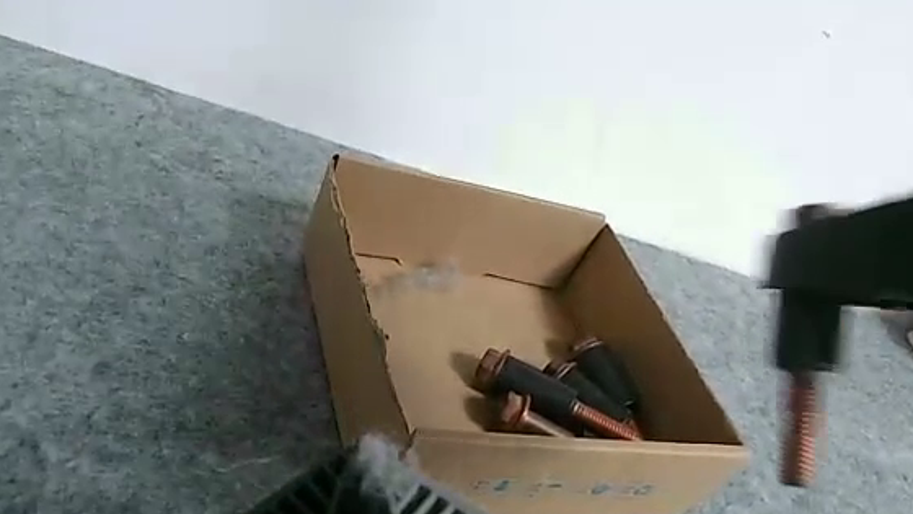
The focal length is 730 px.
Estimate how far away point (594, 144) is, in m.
0.457
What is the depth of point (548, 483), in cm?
25.8
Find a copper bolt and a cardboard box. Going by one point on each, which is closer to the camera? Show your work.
Copper bolt: at (517, 416), depth ≈ 29.9 cm
Cardboard box: at (546, 278), depth ≈ 39.1 cm
Depths: 29.9 < 39.1
Closer to the camera: copper bolt
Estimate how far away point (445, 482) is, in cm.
24.1
